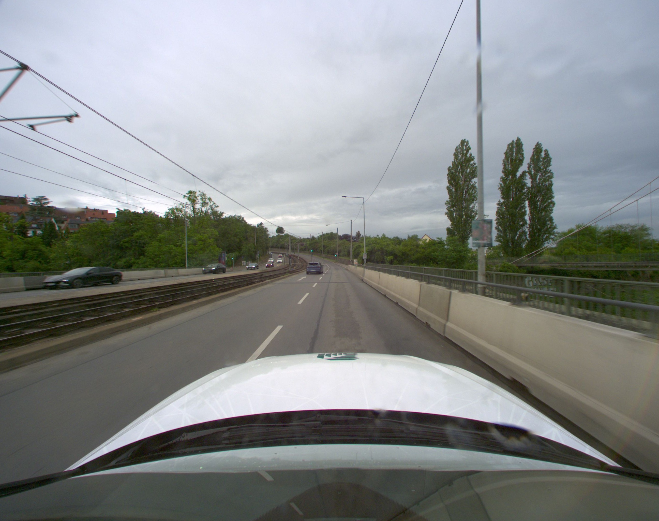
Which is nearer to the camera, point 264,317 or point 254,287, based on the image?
point 264,317

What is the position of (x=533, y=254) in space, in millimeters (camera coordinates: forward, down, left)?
(50823, -904, -41061)

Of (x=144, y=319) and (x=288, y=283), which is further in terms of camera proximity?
(x=288, y=283)

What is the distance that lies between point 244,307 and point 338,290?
521 cm

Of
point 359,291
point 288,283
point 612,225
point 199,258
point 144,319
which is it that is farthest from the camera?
point 612,225

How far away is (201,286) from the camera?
15.8 m

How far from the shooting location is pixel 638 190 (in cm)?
3485

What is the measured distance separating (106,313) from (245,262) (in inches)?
2821

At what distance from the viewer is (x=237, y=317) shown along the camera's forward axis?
669 cm

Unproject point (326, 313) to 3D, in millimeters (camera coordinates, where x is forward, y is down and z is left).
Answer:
(7115, 1538, 231)

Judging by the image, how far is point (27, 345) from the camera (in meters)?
4.79

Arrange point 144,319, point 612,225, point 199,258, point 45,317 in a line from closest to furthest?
1. point 144,319
2. point 45,317
3. point 199,258
4. point 612,225

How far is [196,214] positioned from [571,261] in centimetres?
7307

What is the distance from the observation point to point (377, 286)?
490 inches

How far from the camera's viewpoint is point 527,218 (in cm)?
4924

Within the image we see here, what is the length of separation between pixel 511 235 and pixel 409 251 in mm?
22859

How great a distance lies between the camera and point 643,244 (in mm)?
50358

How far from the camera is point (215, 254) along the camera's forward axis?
47569 millimetres

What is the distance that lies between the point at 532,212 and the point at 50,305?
66.3m

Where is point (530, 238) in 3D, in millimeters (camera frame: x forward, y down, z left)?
(52225, -4216, -41533)

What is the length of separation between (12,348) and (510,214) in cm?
6649

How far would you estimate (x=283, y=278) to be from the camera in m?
21.7

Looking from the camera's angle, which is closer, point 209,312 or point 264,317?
point 264,317
